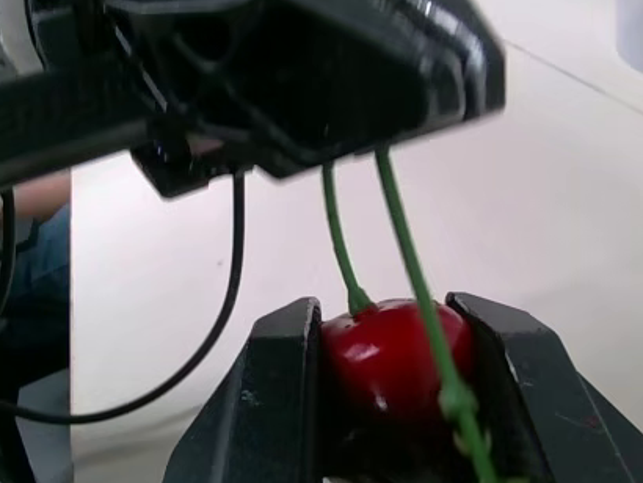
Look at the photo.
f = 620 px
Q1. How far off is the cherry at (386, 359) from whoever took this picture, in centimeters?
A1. It's roughly 7.4cm from the lens.

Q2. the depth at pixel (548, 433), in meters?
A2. Somewhere near 0.061m.

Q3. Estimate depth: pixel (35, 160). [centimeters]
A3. Estimated at 10.9cm.

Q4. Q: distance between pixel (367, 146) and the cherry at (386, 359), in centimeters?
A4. approx 2.8cm

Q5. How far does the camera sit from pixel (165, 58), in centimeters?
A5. Roughly 7.7cm.

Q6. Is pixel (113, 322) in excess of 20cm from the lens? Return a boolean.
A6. true

